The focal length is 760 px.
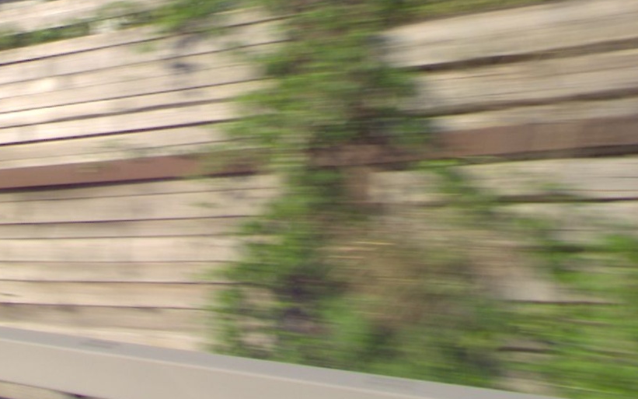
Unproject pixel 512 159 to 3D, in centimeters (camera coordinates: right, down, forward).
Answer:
(70, -15, 310)

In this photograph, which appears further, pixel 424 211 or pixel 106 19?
pixel 106 19

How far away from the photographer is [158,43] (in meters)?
3.60

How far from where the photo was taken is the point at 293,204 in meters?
3.35

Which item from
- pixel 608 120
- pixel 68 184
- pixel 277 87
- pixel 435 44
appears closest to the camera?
pixel 608 120

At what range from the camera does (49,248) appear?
3831 mm

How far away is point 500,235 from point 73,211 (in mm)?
2028

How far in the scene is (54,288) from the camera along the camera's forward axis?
12.5 feet

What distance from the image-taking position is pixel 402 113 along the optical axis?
322cm

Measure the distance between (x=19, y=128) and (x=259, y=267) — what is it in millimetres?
1613

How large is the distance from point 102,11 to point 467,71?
6.20 ft

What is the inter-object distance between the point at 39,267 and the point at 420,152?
2024 mm

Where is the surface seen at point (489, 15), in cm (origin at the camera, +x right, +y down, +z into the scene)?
(64, -69, 316)

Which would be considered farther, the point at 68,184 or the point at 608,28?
the point at 68,184

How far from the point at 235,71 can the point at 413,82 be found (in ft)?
2.70

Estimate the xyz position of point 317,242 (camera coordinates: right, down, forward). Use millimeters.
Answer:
(-14, 169, 3220)

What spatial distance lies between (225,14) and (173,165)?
2.40 ft

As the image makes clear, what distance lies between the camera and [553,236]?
3.04m

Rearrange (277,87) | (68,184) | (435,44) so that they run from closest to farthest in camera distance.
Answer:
1. (435,44)
2. (277,87)
3. (68,184)

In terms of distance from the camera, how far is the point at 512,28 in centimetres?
315

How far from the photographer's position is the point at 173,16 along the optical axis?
143 inches

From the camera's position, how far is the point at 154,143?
361 cm

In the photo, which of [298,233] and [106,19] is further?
[106,19]
